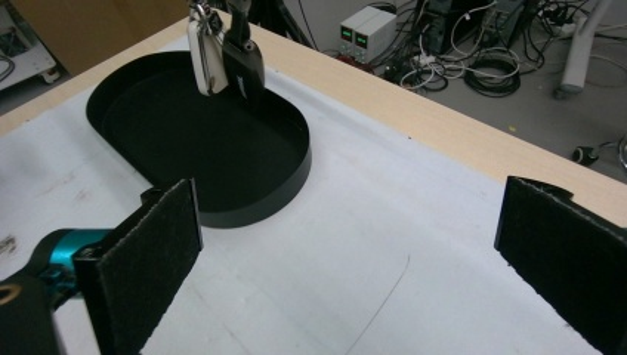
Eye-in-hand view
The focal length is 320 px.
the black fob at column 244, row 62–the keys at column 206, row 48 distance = 4 centimetres
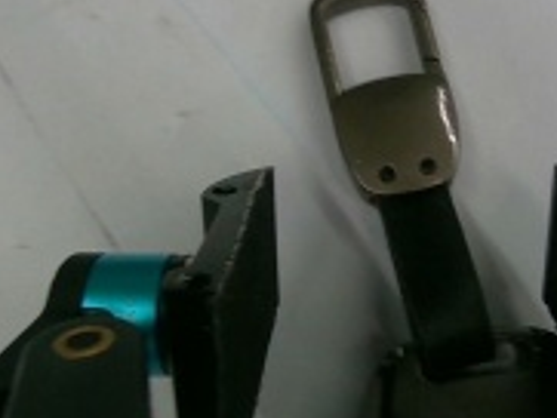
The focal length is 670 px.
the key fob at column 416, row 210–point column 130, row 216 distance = 5 centimetres
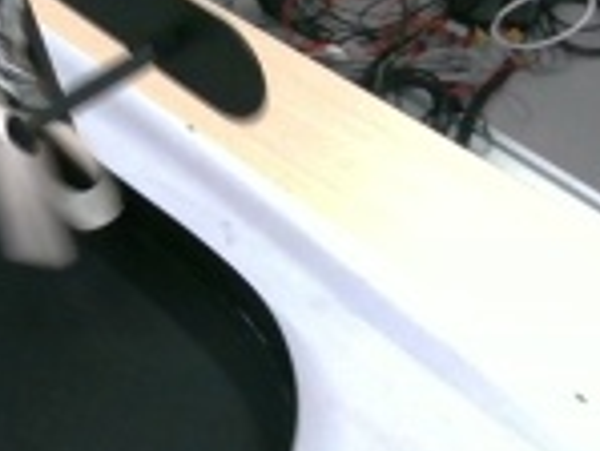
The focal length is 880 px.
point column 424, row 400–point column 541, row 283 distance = 9 centimetres
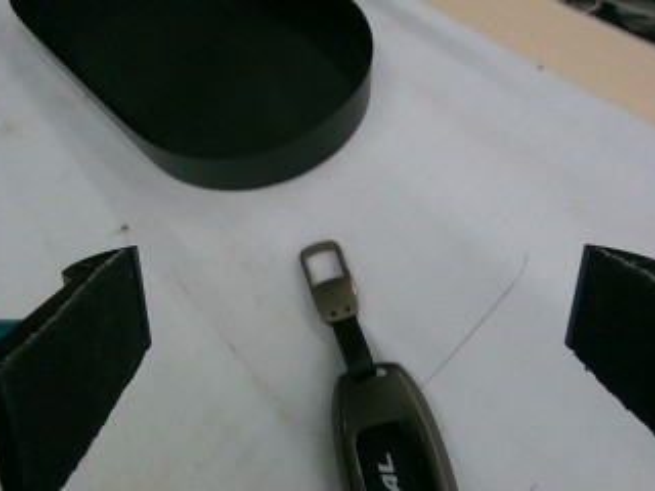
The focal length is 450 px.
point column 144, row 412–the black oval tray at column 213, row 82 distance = 20 centimetres
